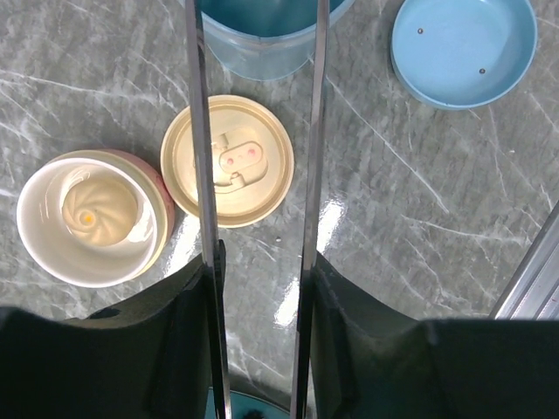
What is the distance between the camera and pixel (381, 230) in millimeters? 346 mm
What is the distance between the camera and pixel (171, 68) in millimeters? 298 mm
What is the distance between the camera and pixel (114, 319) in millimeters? 68 mm
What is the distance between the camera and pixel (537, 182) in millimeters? 343 mm
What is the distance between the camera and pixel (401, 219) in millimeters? 344 mm
